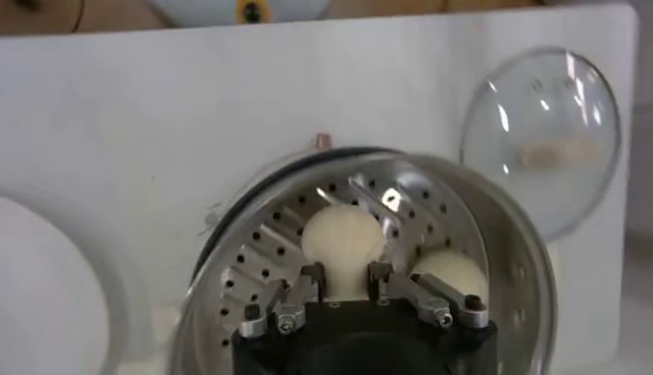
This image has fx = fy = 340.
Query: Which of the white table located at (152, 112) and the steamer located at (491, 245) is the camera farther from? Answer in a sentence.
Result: Ranking the white table located at (152, 112) and the steamer located at (491, 245) by depth, the farther comes out as the white table.
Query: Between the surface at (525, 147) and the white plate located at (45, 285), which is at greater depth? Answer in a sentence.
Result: Looking at the surface at (525, 147) and the white plate located at (45, 285), the one further back is the surface at (525, 147).
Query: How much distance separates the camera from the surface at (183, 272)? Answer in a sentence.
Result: In this image, the depth of the surface at (183, 272) is roughly 419 millimeters.
